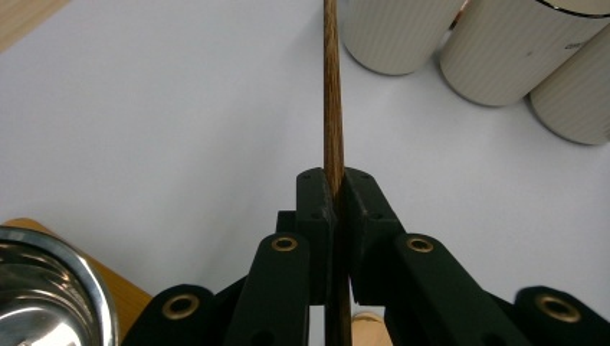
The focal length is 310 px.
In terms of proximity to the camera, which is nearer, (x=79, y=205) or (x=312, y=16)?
(x=79, y=205)

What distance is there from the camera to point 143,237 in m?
0.20

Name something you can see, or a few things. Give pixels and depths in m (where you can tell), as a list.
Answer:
- thin brown wooden stick [331, 92]
- metal bowl [43, 277]: 0.158 m

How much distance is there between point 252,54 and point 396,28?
0.12 m

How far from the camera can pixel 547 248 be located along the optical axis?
0.750ft

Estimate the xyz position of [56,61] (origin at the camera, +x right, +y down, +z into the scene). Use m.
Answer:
(-0.204, -0.092, 0.255)

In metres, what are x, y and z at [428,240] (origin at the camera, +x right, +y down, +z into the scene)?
(0.028, 0.015, 0.072)

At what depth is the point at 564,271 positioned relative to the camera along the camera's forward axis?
22.2 cm

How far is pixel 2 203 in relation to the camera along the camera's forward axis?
7.91 inches

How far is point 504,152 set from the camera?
26.4 centimetres

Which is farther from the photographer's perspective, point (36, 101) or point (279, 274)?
point (36, 101)

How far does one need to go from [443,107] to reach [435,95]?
14 millimetres

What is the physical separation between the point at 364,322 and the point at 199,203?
13.1 cm

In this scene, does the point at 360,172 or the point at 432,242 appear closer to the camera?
the point at 432,242

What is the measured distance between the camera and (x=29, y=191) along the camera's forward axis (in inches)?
8.13

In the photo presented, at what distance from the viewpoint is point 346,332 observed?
79 mm

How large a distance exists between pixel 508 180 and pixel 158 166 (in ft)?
0.89

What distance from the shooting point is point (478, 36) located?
24.3 centimetres
